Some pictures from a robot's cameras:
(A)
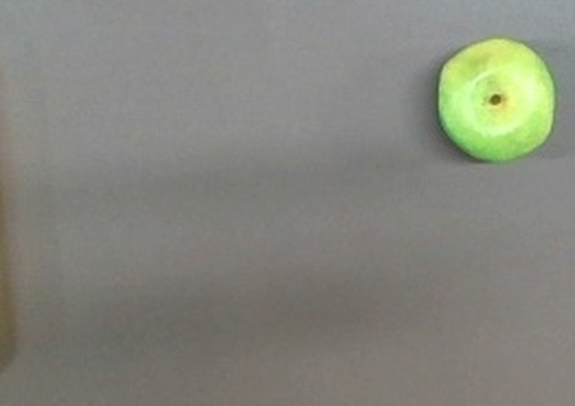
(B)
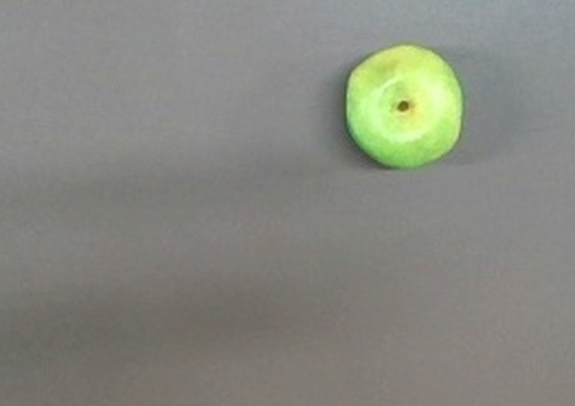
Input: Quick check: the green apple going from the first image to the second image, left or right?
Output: Left.
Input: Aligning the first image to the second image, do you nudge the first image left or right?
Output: Left.
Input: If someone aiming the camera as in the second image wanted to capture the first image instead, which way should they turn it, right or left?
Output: Left.
